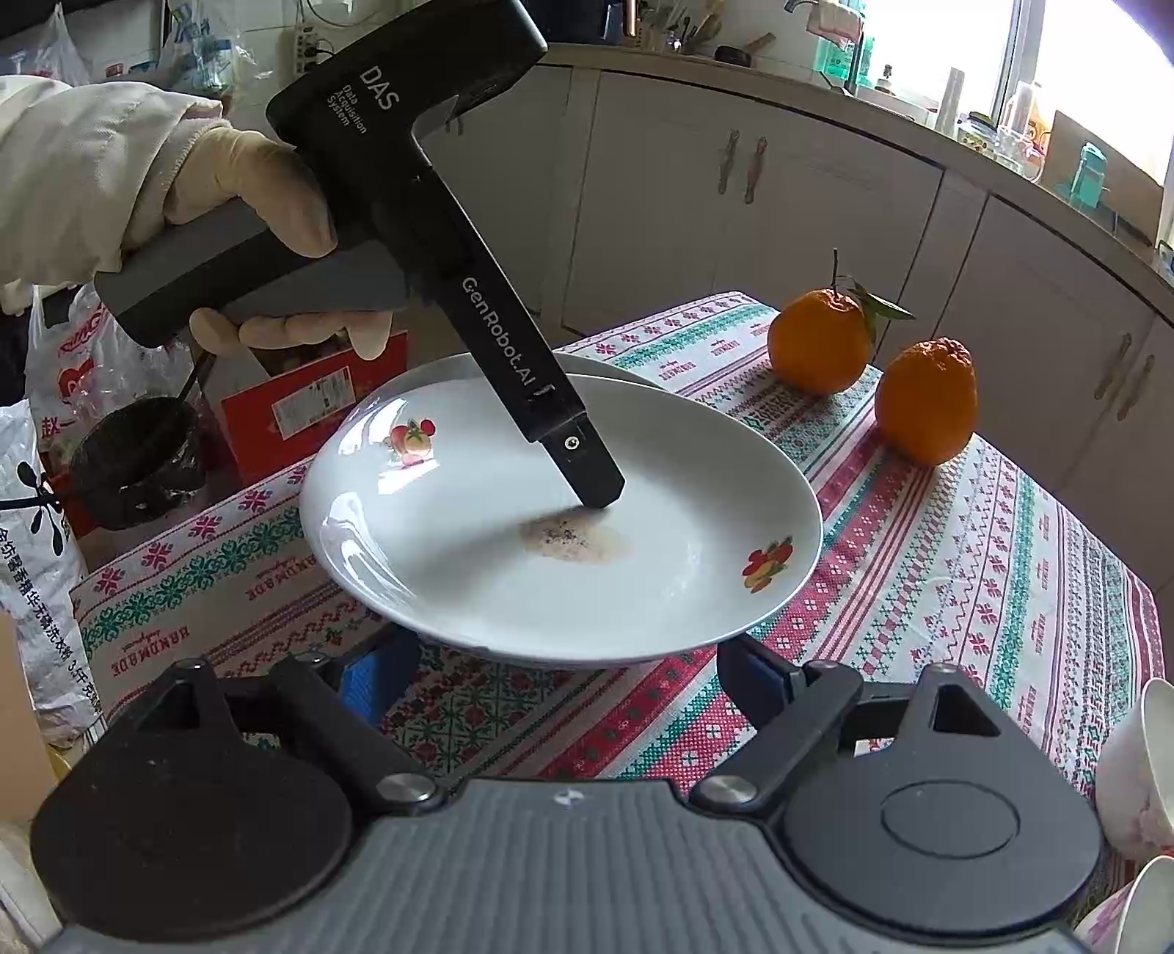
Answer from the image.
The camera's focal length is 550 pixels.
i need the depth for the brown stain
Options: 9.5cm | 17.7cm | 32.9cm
17.7cm
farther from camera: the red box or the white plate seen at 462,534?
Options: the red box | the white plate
the red box
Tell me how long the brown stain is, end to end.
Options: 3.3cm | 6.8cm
3.3cm
